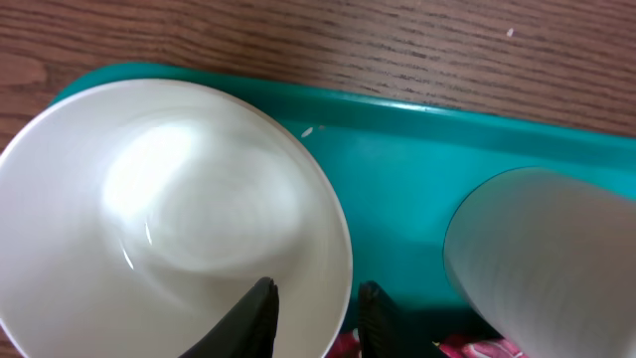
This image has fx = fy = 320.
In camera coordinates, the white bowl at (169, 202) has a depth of 6 inches.
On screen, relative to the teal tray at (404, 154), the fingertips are lower.
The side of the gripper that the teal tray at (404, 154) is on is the right.
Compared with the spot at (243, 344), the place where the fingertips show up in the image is higher.
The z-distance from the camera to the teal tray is 6 inches.
